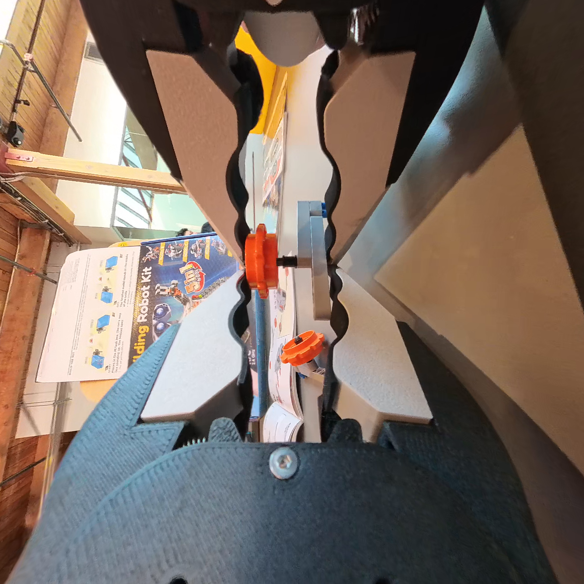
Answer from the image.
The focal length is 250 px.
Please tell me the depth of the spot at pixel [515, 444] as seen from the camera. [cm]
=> 7.4 centimeters
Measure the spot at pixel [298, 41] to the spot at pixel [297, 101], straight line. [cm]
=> 24.5 centimeters
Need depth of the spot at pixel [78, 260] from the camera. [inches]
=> 21.6 inches
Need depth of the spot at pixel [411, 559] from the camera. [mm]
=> 39 millimeters
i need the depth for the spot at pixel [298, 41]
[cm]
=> 8.5 centimeters
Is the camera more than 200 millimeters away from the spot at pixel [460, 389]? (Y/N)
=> N
